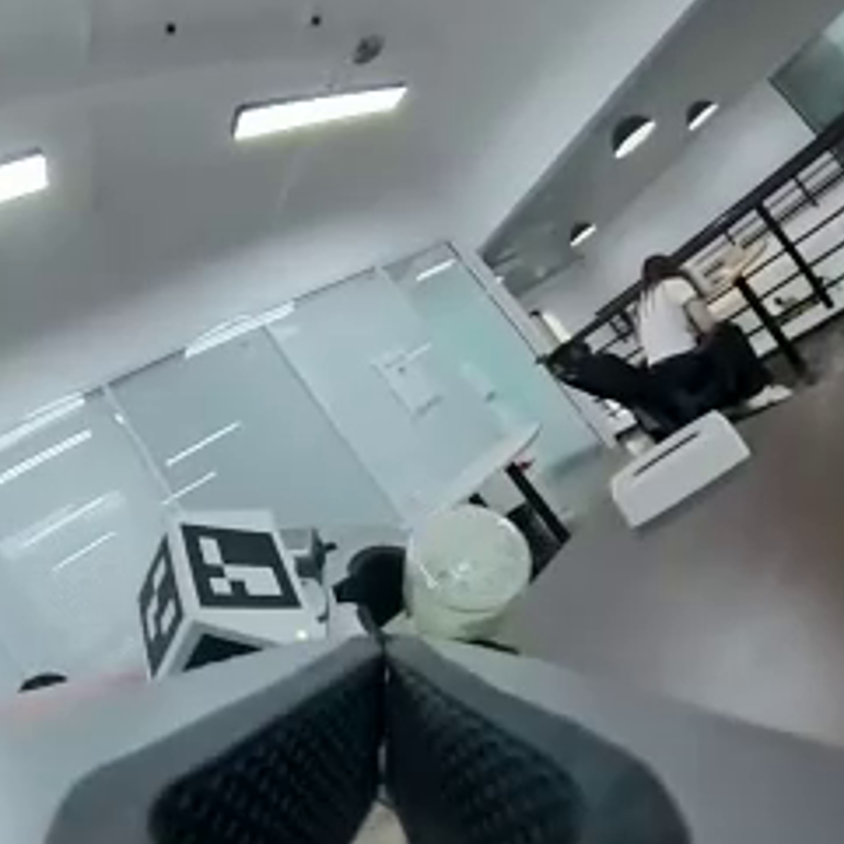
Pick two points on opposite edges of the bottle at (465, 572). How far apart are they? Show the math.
Real span ≈ 6.3 cm
Endpoints: (407, 572), (530, 572)
Span in the image = 530 - 407 = 123 px
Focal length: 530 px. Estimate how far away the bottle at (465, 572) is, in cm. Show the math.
Depth = focal length * real span / span in the image = 530 * 6.3 / 123 = 27.1 cm
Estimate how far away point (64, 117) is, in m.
2.56
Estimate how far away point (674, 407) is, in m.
2.36
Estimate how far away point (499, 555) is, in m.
0.27
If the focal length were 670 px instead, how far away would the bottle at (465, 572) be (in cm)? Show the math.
Depth = focal length * real span / span in the image = 670 * 6.3 / 123 = 34.3 cm
